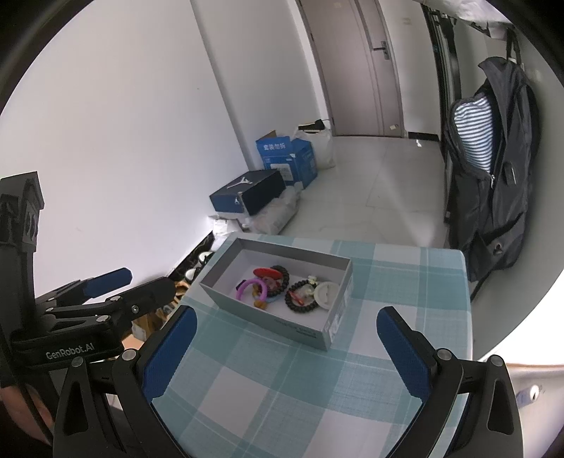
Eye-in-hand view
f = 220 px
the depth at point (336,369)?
roughly 21.0 cm
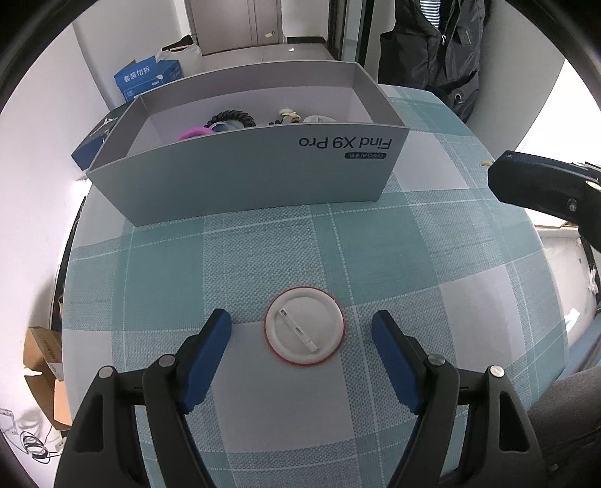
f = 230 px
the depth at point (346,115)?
roughly 17.5 cm
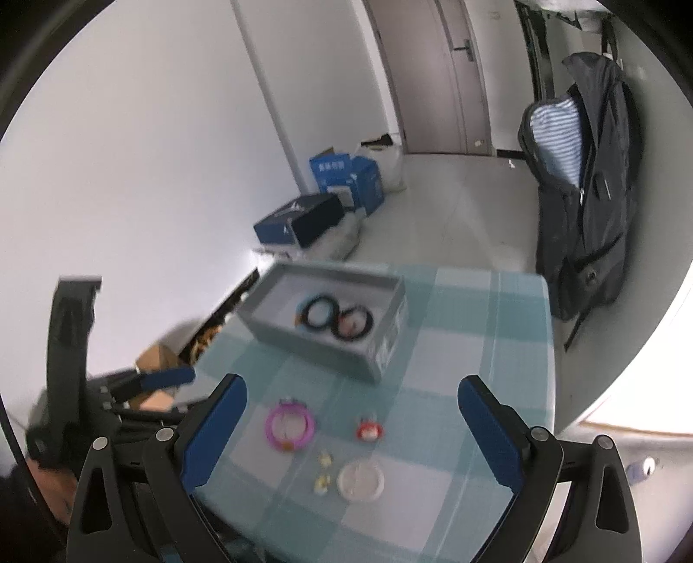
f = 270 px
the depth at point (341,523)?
roughly 16.7 cm
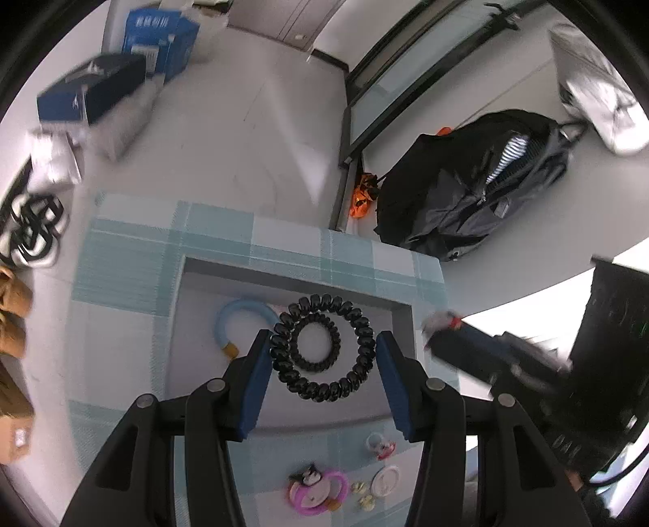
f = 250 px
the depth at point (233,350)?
roughly 16.8 cm
